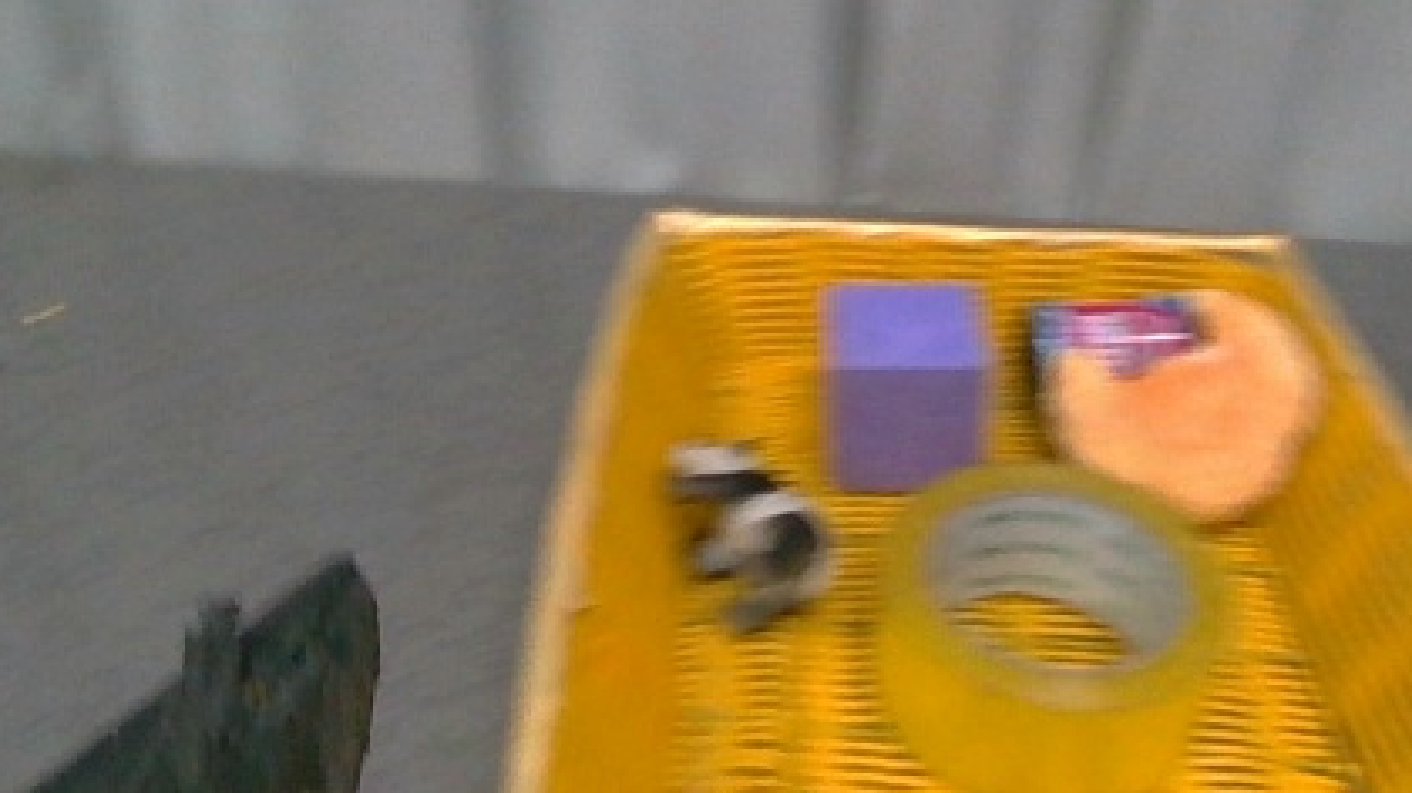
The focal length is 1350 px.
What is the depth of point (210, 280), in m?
0.65
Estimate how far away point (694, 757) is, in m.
0.41
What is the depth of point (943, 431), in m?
0.51
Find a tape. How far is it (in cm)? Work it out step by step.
Position in the image: (1033, 737)
Edges: (882, 577), (1200, 696)
Size in pixels = sqrt((1200 - 882)^2 + (696 - 577)^2) = 340 px
Actual size: about 10.0 cm
Distance from the camera = focal length * actual size / size in pixels = 1350 * 10.0 / 340 = 39.7 cm
